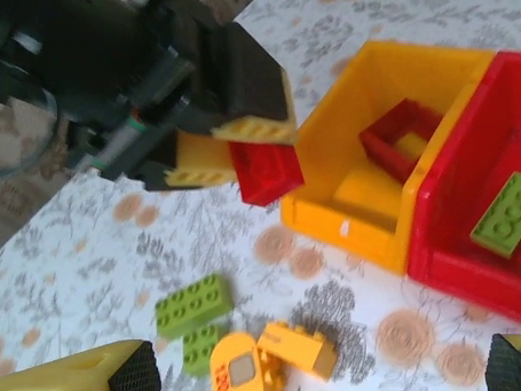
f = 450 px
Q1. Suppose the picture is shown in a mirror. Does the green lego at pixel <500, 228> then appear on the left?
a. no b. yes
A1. b

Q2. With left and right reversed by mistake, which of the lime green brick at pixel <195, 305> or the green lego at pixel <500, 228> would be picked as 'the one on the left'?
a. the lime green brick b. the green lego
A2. b

